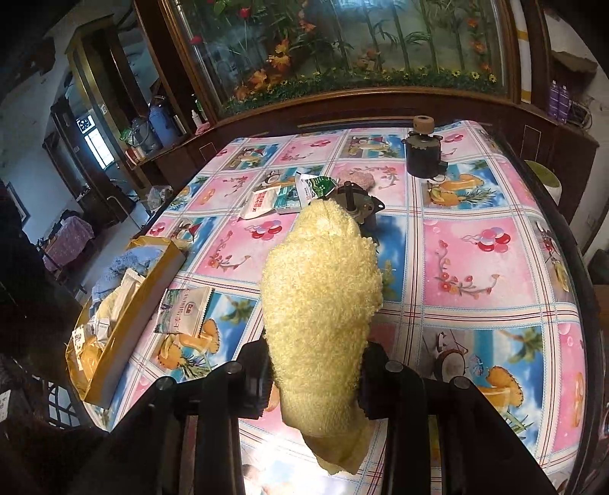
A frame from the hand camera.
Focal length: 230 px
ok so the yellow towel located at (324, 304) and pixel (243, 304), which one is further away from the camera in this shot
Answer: pixel (243, 304)
